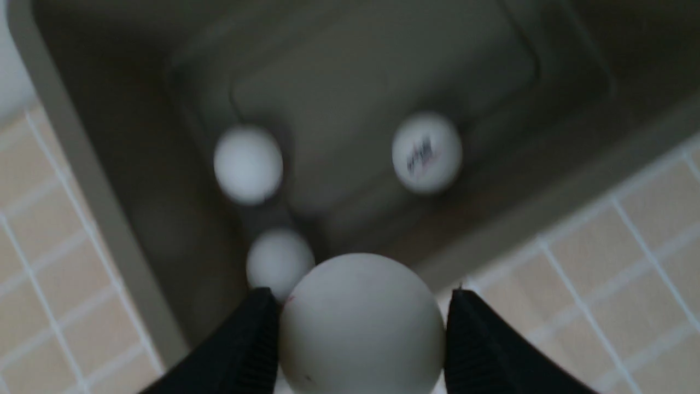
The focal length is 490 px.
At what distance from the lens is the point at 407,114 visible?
0.987 ft

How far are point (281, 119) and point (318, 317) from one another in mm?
223

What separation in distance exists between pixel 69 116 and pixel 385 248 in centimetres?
17.4

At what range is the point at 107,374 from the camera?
1.018 ft

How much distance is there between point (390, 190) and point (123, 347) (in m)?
0.193

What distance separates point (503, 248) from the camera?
20.5 cm

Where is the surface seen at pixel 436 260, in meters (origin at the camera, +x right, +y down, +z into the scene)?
(0.035, 0.024, 0.208)

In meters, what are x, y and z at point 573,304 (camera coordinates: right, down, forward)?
(0.127, 0.058, 0.284)

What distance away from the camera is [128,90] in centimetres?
27.7

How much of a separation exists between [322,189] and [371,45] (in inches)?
3.71

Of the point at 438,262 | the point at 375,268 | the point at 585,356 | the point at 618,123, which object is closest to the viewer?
the point at 375,268

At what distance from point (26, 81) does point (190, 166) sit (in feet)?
0.417

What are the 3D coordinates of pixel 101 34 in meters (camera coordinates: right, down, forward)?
(-0.136, -0.092, 0.270)

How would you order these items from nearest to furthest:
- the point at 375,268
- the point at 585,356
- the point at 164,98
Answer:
the point at 375,268
the point at 585,356
the point at 164,98

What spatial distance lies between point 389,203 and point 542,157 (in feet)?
0.297

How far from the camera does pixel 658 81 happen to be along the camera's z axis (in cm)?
25.5

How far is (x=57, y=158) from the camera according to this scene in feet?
1.070

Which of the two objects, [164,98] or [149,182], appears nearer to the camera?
[149,182]

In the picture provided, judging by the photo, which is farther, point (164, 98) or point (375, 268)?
point (164, 98)

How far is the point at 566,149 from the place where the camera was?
261 millimetres

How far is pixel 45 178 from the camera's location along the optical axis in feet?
1.069

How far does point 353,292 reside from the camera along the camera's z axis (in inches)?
4.09
